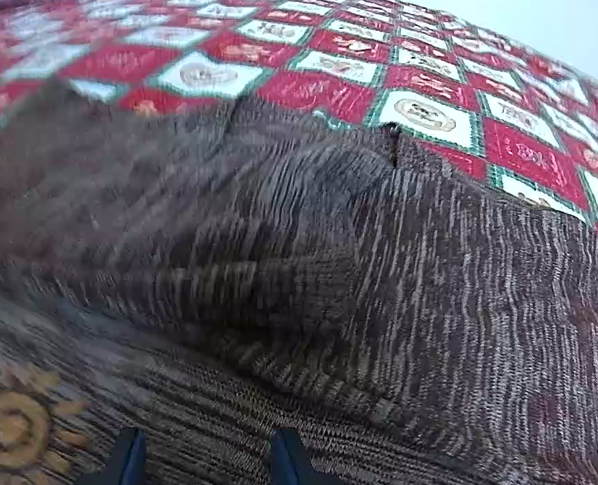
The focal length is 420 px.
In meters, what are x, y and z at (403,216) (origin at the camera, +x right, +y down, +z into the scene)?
(0.051, -0.014, 0.203)

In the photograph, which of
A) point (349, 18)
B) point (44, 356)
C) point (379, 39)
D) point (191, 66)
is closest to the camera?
point (44, 356)

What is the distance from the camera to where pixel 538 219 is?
21.0 cm

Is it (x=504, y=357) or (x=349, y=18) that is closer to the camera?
(x=504, y=357)

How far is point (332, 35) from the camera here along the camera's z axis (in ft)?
1.683

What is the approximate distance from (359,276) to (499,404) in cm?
7.5

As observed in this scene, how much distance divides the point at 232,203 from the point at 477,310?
0.381ft

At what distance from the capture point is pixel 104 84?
32.2cm

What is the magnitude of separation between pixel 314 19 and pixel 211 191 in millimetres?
488

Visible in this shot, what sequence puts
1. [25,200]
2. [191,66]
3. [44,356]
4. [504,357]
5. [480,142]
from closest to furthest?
[44,356]
[504,357]
[25,200]
[480,142]
[191,66]

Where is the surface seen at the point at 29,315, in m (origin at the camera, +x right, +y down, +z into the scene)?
(-0.104, 0.026, 0.139)

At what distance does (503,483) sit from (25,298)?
19.4 centimetres

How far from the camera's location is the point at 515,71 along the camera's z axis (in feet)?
1.912

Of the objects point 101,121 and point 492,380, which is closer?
point 492,380

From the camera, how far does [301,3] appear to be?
673mm

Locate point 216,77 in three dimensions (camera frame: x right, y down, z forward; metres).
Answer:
(-0.064, -0.147, 0.349)

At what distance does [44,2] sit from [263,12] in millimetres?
588

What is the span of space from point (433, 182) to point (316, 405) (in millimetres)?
146

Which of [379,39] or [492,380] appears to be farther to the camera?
[379,39]

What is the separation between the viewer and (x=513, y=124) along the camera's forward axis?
1.173 feet

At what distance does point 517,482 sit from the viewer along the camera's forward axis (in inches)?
4.41

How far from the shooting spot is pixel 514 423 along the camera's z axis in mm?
128

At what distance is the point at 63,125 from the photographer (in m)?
0.245
